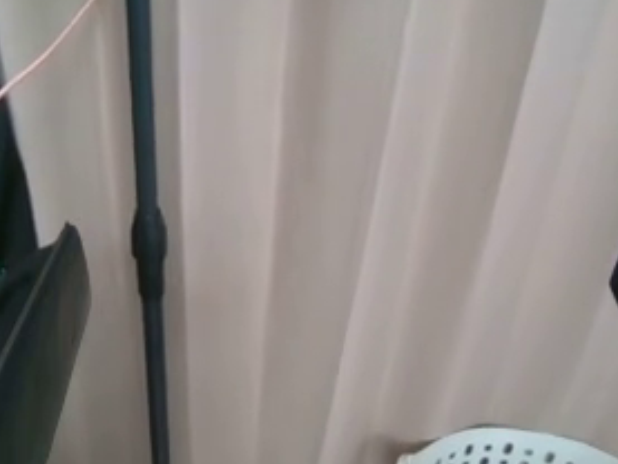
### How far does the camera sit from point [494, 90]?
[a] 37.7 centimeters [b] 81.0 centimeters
b

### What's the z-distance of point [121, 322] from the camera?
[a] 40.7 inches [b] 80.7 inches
a

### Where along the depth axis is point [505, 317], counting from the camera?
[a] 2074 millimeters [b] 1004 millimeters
b

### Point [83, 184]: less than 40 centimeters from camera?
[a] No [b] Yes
a

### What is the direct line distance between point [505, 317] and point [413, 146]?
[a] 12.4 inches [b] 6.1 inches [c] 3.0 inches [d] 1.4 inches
a

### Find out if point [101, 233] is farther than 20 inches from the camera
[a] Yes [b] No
a

